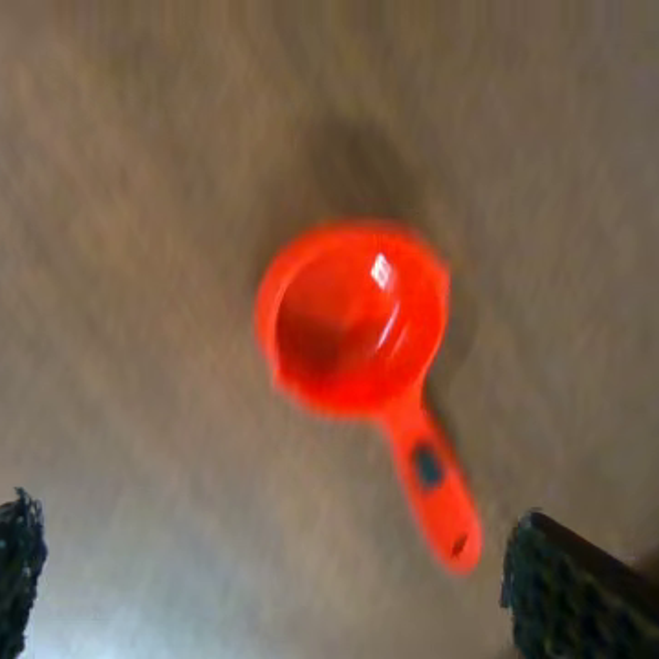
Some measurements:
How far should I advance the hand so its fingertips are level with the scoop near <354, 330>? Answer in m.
About 0.112 m

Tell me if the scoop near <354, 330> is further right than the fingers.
Yep

